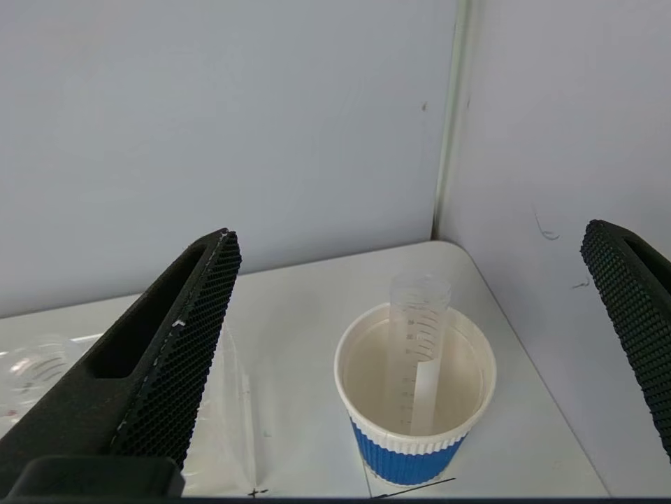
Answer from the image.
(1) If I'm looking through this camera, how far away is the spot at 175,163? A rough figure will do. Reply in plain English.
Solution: The camera is separated from the spot at 175,163 by 33 cm.
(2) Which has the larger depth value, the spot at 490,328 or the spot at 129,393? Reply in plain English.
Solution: Of the spot at 490,328 and the spot at 129,393, the one sitting further away is the spot at 490,328.
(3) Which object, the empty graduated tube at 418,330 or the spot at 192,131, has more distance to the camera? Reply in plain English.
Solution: Between the empty graduated tube at 418,330 and the spot at 192,131, the more distant from the lens is the spot at 192,131.
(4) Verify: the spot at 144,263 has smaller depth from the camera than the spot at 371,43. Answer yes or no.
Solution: No
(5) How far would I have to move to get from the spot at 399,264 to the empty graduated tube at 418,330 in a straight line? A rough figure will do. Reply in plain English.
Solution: The distance of the spot at 399,264 from the empty graduated tube at 418,330 is about 16 cm.
